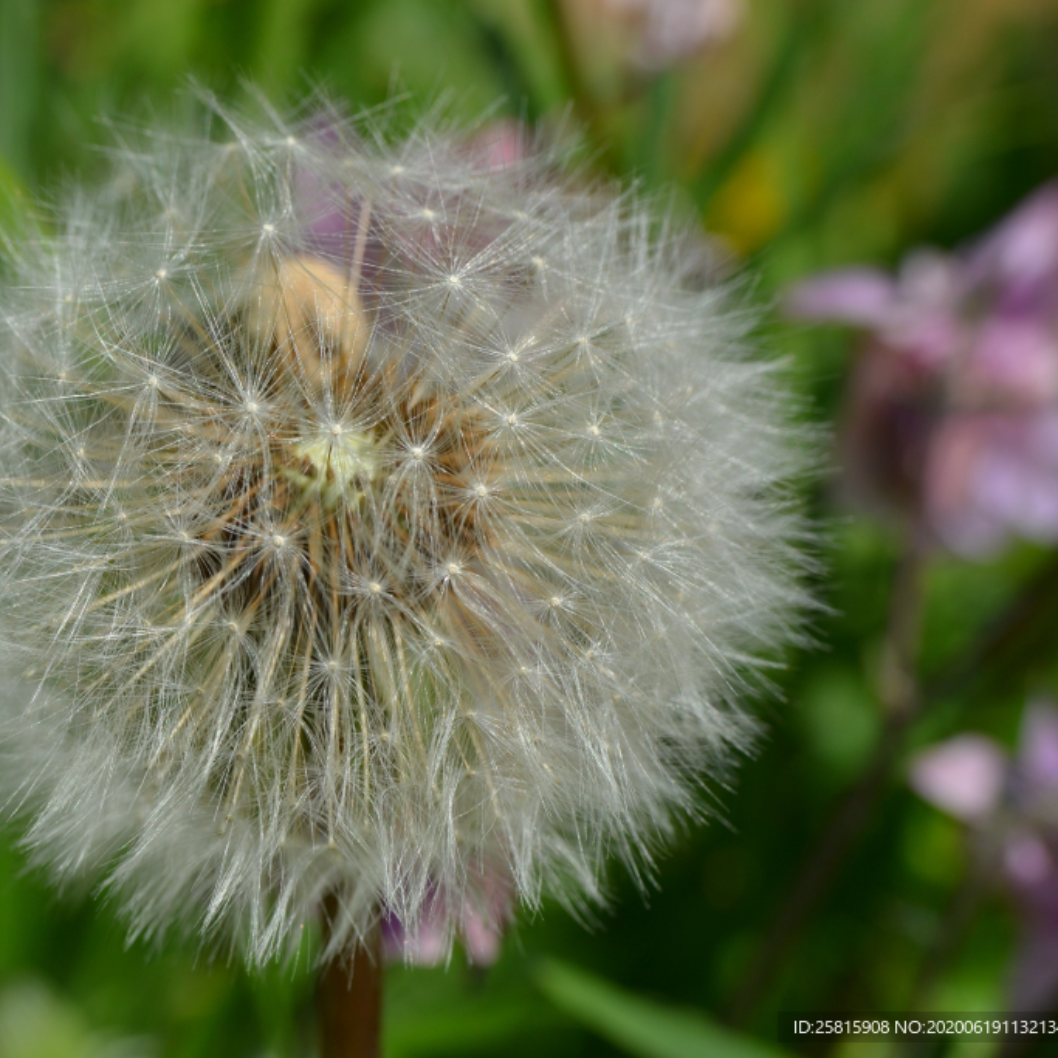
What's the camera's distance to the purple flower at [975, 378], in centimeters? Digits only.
10.4
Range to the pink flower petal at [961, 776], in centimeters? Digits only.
9.7
